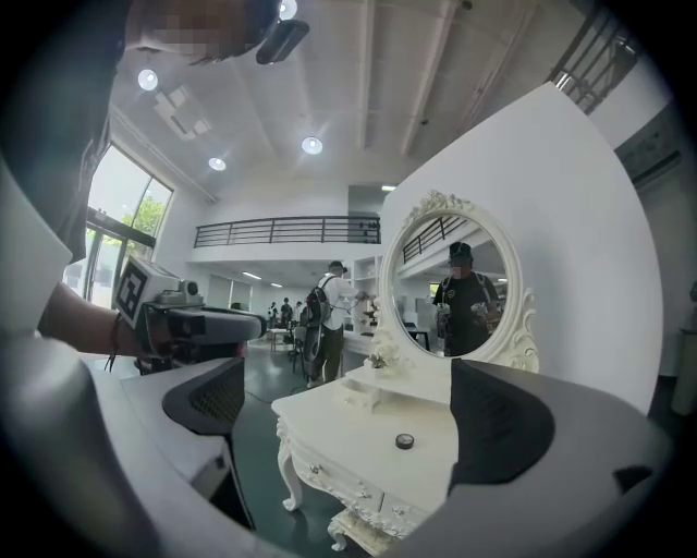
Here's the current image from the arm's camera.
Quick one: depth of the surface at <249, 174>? In camera coordinates, the surface at <249, 174> has a depth of 365.9cm.
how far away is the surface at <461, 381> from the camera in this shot Along the camera's viewing axis, the surface at <461, 381> is 6.4cm out.
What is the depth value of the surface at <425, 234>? From the lens, the surface at <425, 234> is about 68.6cm away.
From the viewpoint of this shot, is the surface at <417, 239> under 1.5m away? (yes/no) yes
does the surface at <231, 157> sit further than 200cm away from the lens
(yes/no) yes
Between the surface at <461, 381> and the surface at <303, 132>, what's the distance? The actual distance between the surface at <461, 381> and the surface at <303, 132> is close to 471.0cm.
